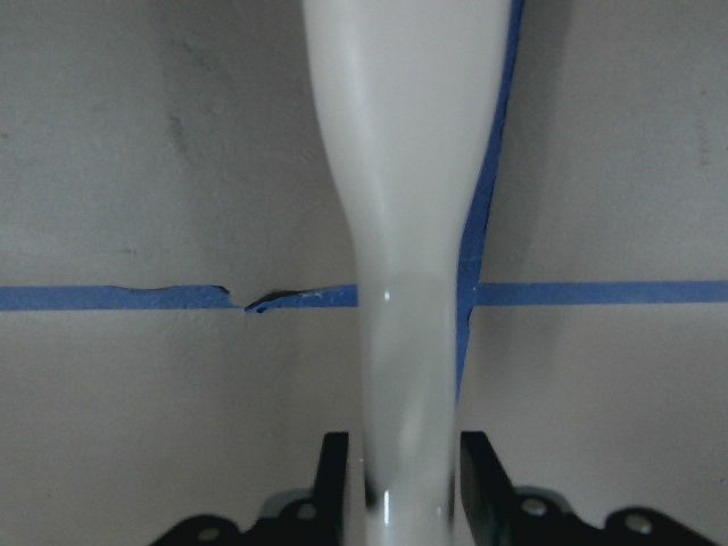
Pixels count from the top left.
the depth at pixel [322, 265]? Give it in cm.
18.1 cm
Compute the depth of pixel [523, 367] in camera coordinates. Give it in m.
0.213 m
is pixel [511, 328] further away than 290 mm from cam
no
